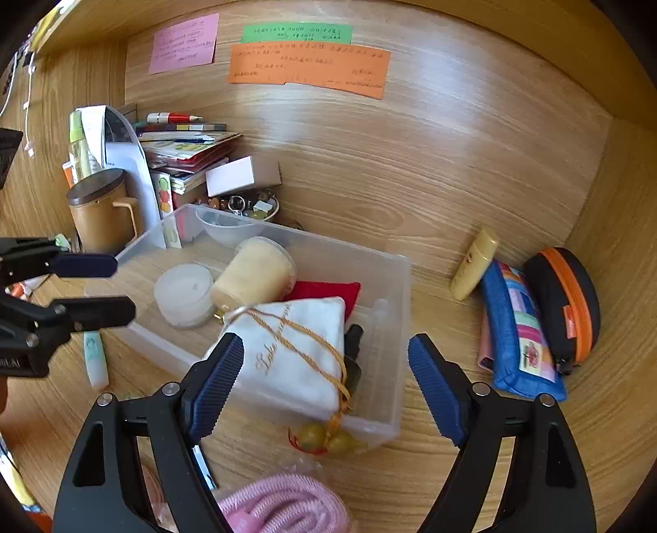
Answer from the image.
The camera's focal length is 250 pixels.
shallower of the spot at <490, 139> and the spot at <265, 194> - The spot at <490, 139>
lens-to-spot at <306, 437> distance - 13 centimetres
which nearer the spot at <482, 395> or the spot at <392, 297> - The spot at <482, 395>
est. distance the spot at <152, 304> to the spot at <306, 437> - 22 centimetres
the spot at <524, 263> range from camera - 27 centimetres
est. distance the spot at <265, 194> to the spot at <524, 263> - 36 centimetres
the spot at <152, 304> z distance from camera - 23 centimetres
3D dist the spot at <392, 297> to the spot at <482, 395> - 17 centimetres
